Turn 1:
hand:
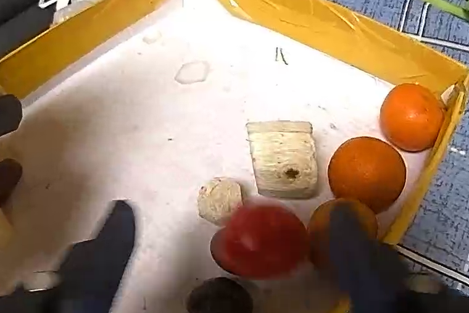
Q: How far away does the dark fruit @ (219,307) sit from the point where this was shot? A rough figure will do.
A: 5 inches
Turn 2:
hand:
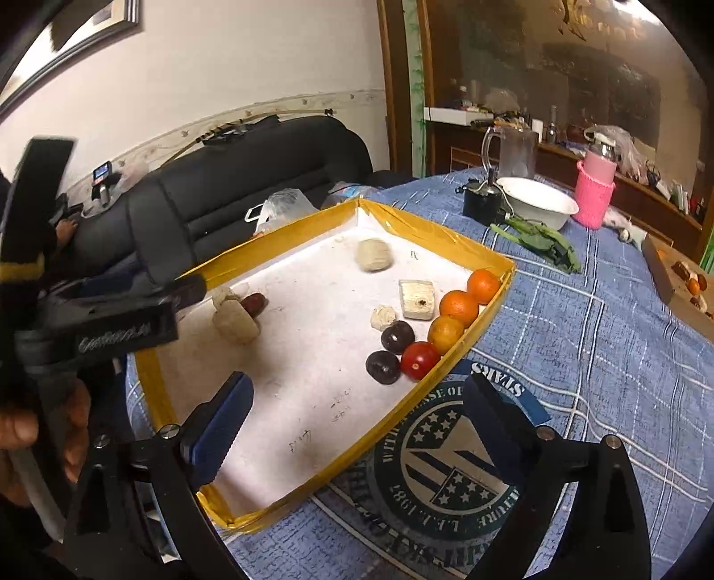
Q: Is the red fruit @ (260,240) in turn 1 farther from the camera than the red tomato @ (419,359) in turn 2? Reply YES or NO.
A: NO
